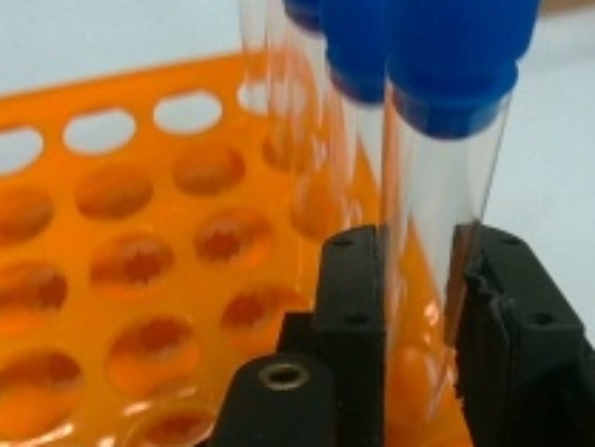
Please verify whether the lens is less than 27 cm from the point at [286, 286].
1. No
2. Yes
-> 2
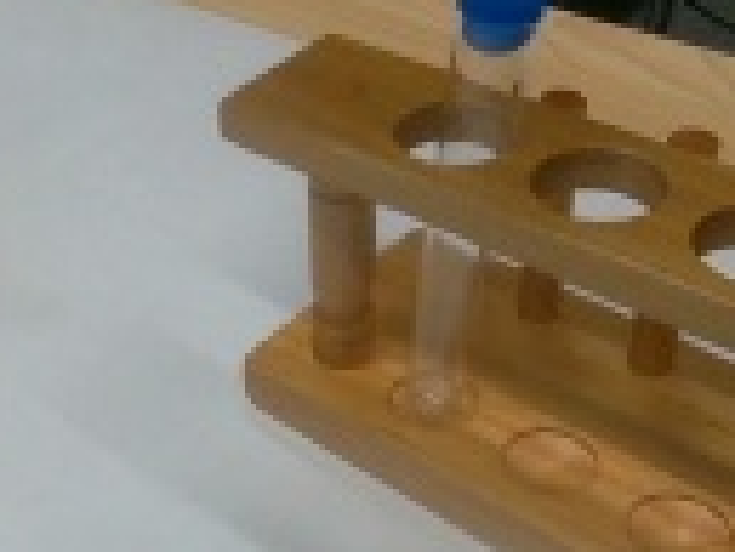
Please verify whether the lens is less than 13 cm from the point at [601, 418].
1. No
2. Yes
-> 1
